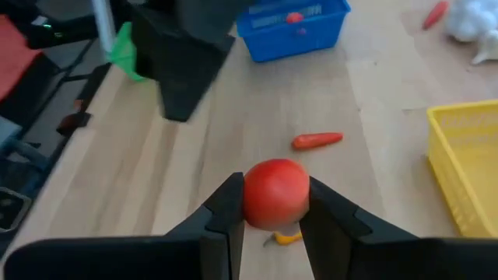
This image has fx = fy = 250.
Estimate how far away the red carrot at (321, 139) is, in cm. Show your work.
True size ≈ 5.5 cm
Edge pixels: (291, 143), (342, 137)
Size in pixels = √((342 − 291)² + (143 − 137)²) = 51 px
Depth = focal length × true size / size in pixels = 250 × 5.5 / 51 = 27.0 cm
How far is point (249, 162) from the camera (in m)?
0.291
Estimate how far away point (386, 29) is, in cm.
37.2
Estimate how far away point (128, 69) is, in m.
0.411
